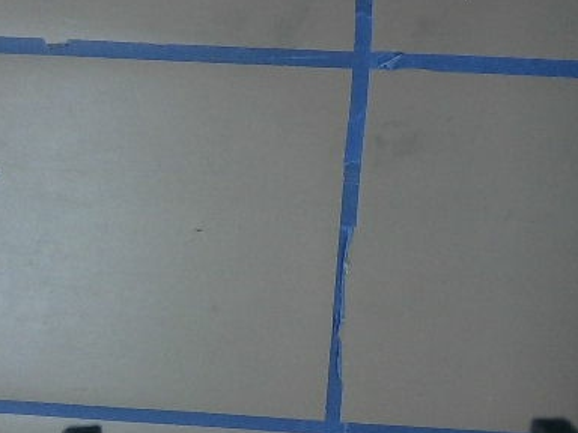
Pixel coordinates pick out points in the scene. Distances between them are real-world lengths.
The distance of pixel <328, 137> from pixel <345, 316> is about twelve centimetres.
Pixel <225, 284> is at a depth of forty-five centimetres.
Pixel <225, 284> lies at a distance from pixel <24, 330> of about fourteen centimetres.
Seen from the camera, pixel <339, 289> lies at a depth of forty-five centimetres.
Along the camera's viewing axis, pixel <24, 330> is forty-six centimetres out.
